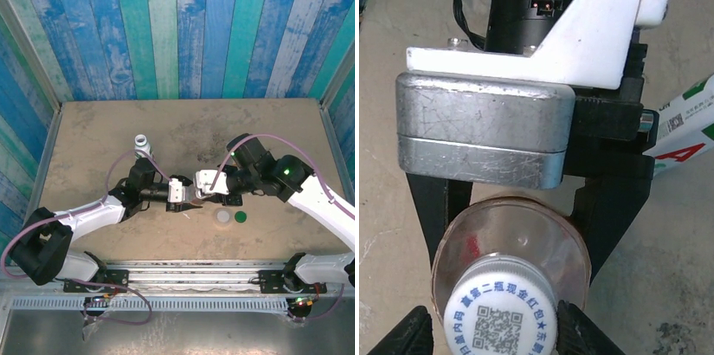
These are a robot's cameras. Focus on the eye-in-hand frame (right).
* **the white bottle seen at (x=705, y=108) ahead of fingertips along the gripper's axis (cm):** 22.0
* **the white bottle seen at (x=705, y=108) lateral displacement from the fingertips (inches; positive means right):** +7.0
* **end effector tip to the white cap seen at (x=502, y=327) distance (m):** 0.011
